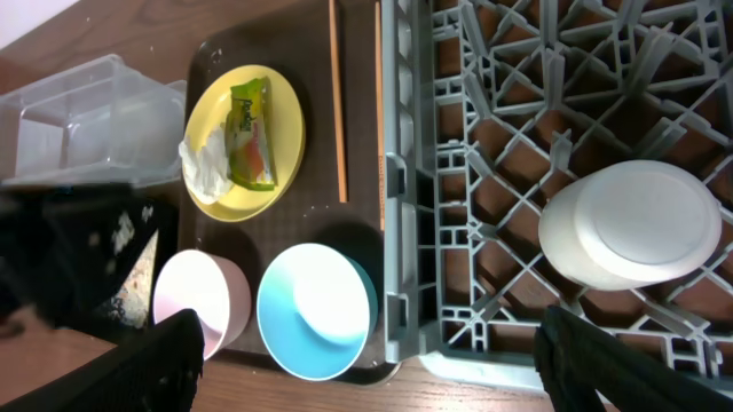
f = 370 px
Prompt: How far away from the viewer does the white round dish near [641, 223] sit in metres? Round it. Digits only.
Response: 0.17

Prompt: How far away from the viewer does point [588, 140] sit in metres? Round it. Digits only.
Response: 0.28

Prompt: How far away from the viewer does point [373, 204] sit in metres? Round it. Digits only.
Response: 0.36

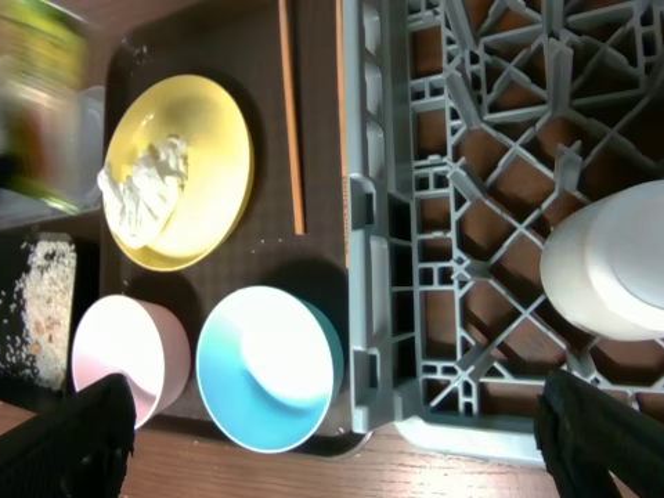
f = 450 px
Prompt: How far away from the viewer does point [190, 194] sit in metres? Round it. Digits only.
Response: 0.42

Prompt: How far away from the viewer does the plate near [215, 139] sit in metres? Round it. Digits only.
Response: 0.41

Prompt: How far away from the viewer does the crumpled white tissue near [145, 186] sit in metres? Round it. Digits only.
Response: 0.41

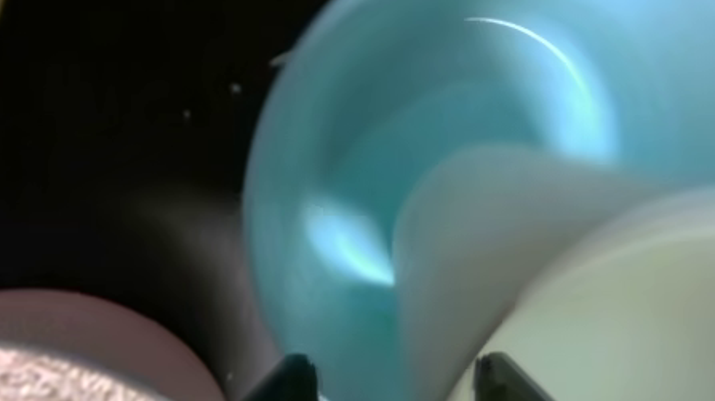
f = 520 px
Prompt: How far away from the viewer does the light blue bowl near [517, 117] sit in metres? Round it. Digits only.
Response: 0.14

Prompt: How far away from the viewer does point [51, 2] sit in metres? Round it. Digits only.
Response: 0.12

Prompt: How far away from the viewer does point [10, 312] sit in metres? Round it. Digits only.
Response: 0.13

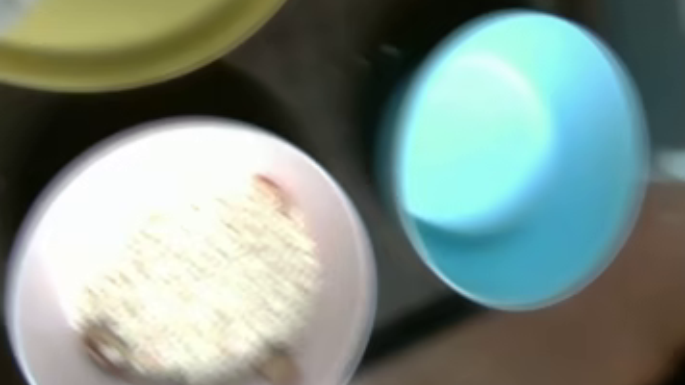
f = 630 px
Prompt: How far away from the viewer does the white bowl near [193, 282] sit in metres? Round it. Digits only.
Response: 0.25

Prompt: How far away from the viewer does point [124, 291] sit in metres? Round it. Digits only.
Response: 0.24

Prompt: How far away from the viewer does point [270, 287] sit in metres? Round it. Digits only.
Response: 0.25

